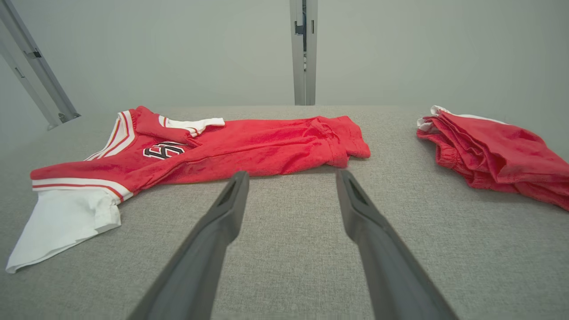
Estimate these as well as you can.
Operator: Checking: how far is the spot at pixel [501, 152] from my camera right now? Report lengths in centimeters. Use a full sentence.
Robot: The spot at pixel [501, 152] appears at a camera distance of 21.5 cm.
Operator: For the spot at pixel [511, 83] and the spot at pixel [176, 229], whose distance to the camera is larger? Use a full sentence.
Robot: When the spot at pixel [511, 83] and the spot at pixel [176, 229] are compared by camera distance, the farther is the spot at pixel [511, 83].
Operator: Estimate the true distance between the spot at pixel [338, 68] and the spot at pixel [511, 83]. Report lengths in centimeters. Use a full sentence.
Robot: The spot at pixel [511, 83] lies at a distance from the spot at pixel [338, 68] of about 54.2 cm.
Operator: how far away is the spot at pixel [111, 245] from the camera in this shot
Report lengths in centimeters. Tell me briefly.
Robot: The spot at pixel [111, 245] sits 22.7 cm from the camera.
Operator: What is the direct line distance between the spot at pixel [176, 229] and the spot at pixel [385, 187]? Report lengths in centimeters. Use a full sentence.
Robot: In the real scene, the spot at pixel [176, 229] and the spot at pixel [385, 187] are separated by 24.1 cm, point to point.
